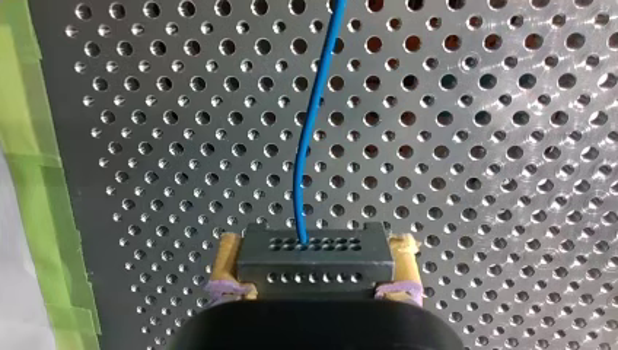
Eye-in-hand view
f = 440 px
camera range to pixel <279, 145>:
10.8 inches
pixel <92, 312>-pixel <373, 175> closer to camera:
pixel <373, 175>
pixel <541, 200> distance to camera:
10.6 inches
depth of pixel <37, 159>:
11.7 inches
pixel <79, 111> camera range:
11.0 inches
